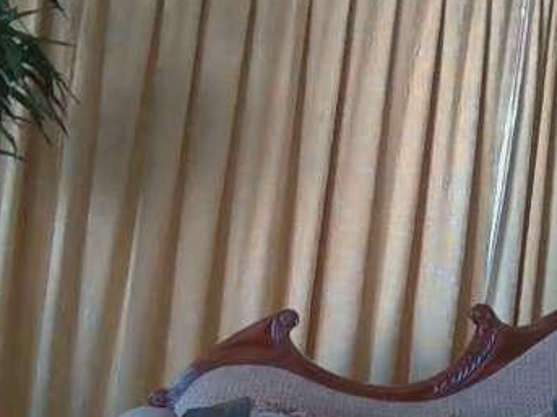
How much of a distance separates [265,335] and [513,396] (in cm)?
71.7

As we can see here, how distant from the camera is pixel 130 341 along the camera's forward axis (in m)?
2.38

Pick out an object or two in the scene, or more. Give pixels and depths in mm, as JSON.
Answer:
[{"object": "gold curtain", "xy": [387, 141], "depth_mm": 2356}, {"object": "sofa", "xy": [531, 385], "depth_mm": 1680}]

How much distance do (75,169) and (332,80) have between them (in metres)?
0.97

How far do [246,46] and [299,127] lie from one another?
352mm

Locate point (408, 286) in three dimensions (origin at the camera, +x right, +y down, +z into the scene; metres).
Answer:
(0.480, 0.288, 2.319)

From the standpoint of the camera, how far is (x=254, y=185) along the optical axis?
7.798 feet

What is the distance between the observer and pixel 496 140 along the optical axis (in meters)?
2.33

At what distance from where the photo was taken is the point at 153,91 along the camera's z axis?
2.42 m

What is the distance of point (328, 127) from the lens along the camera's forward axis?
2373mm

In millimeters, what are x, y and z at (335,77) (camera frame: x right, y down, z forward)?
(213, -480, 2387)

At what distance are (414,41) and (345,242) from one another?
0.80 m

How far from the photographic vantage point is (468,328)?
228.2cm

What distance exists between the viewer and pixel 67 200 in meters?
2.39

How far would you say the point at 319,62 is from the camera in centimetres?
239.7
